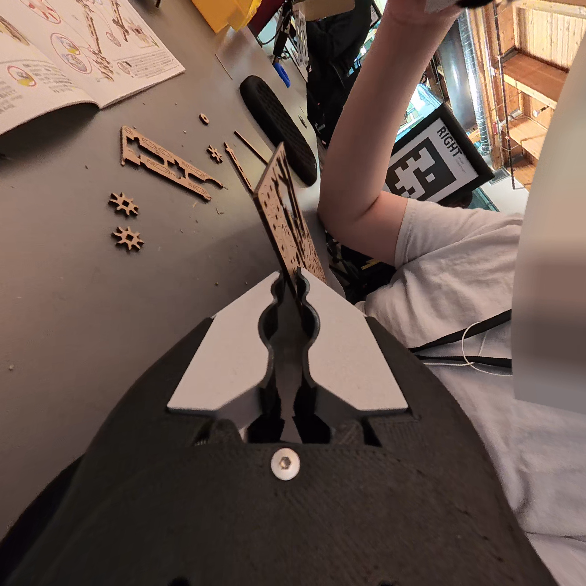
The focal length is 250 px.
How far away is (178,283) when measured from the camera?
0.507 ft

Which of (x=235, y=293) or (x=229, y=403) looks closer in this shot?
(x=229, y=403)

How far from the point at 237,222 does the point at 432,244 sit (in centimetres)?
29.1

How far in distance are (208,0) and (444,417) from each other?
0.542 meters

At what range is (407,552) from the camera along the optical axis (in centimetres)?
4.0

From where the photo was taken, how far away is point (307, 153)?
1.520ft

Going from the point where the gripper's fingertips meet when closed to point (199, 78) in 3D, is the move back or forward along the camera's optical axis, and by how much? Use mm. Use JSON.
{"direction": "forward", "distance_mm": 125}

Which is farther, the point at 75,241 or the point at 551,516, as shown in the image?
the point at 551,516

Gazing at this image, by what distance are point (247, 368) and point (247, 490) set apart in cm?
3.3

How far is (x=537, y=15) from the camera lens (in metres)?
3.523

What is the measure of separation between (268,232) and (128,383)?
9.6 cm

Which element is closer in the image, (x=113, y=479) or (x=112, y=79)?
(x=113, y=479)

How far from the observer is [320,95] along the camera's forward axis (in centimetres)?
185.9

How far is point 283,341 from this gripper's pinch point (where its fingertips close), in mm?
84

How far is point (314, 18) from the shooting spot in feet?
3.690

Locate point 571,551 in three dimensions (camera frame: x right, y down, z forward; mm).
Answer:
(230, 213, 203)

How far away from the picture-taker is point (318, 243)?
0.381 m

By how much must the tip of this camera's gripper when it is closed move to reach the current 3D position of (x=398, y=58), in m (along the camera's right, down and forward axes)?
(0.093, -0.191, 0.063)

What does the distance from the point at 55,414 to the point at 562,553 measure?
375 mm

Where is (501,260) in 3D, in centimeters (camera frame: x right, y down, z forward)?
(26.6, -4.2, 31.4)

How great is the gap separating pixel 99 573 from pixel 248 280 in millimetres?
182

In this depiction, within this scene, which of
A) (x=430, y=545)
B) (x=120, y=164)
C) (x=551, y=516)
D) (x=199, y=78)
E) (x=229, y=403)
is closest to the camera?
(x=430, y=545)

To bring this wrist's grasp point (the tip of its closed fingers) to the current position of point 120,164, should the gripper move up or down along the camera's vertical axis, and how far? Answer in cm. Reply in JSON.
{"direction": "up", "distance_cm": 6.6}

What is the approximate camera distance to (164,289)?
146 millimetres

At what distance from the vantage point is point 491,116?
15.488ft

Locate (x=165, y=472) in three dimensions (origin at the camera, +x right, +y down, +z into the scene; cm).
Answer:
(-2.5, 3.6, 4.9)

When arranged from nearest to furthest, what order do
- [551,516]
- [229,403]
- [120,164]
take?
[229,403], [120,164], [551,516]
